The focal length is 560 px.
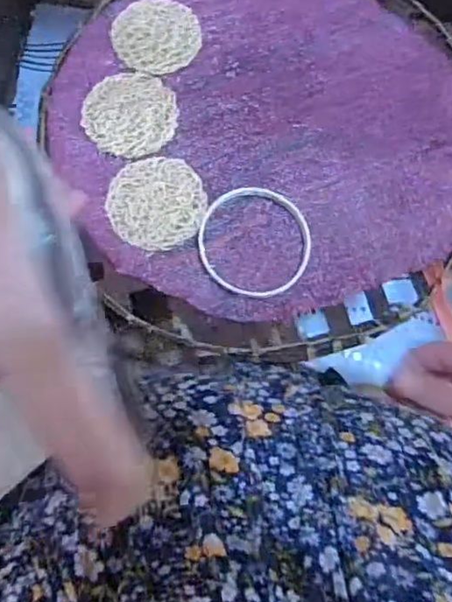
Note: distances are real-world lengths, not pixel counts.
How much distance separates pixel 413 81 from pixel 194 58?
7.84 inches

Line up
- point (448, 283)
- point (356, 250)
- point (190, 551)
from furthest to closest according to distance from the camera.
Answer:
point (448, 283), point (356, 250), point (190, 551)

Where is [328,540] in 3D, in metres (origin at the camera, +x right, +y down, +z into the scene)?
(0.045, 0.101, 0.281)

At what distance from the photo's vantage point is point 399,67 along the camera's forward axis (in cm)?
47.7

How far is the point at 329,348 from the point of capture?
435 millimetres

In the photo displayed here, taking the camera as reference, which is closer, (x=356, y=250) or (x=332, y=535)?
(x=332, y=535)

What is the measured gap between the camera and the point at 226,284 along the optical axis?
43.9cm

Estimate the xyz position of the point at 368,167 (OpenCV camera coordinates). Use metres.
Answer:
(0.121, -0.119, 0.465)

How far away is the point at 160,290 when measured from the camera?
439 millimetres

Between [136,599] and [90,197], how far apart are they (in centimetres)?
29.5

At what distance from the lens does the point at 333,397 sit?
0.382 metres

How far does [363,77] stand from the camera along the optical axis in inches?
18.80

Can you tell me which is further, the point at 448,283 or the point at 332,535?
the point at 448,283

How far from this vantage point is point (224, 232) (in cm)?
44.6

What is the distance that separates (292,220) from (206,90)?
0.141 meters

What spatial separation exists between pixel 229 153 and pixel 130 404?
0.227m

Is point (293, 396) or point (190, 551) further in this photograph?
point (293, 396)

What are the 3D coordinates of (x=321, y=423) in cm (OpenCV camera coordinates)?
(5.5, 6.5, 35.0)

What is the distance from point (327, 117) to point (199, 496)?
0.330 m

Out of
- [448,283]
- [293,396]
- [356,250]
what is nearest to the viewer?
[293,396]

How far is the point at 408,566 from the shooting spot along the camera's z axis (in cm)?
27.9

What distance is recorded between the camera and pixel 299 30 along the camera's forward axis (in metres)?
0.484

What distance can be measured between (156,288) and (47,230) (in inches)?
7.56
